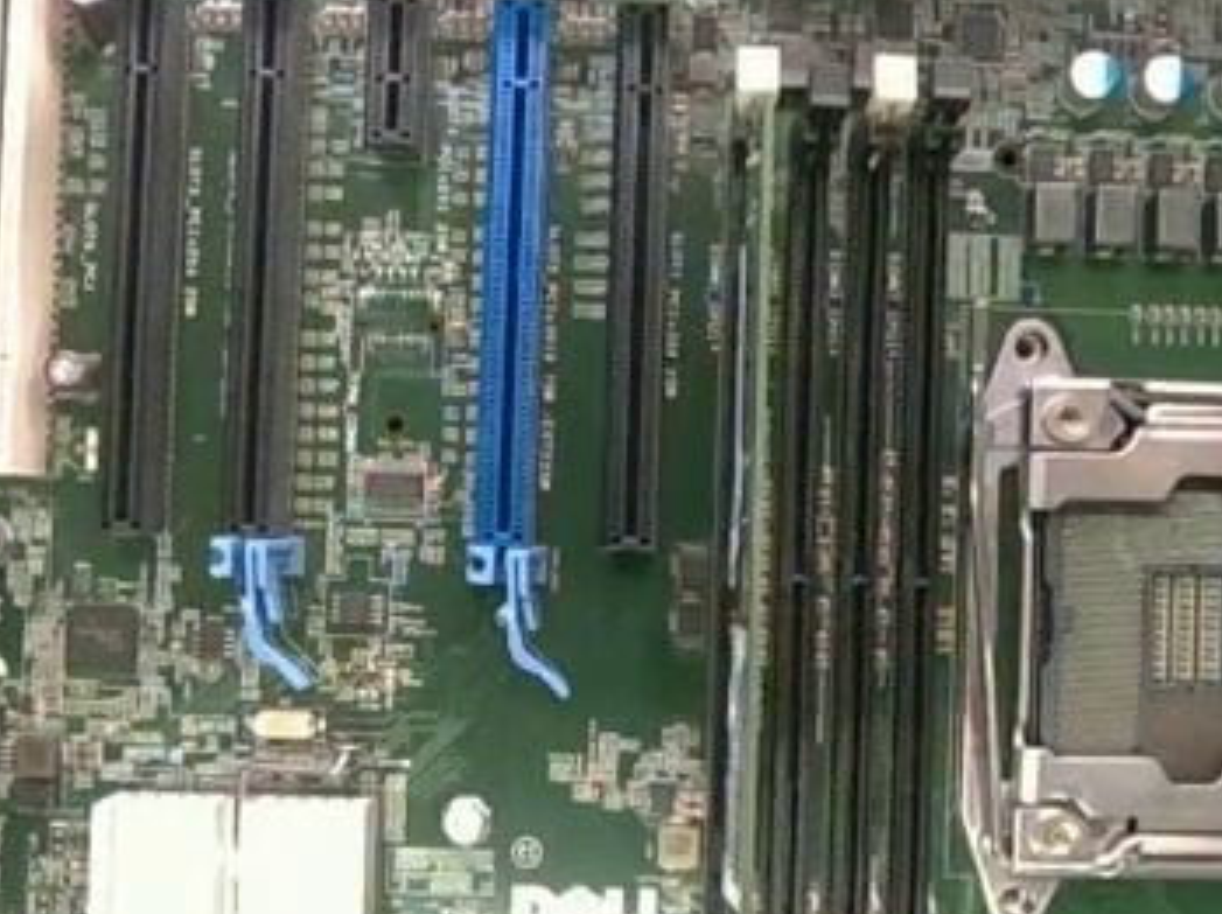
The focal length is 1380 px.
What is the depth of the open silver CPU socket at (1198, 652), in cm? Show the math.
Physical size ≈ 8.3 cm
Opposite edges: (1196, 875), (1201, 385)
Size in pixels = √((1201 − 1196)² + (875 − 385)²) = 490 px
Depth = focal length × physical size ÷ size in pixels = 1380 × 8.3 ÷ 490 = 23.4 cm
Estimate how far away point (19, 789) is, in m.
0.23
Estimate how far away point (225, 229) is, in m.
0.23
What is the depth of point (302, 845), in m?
0.22
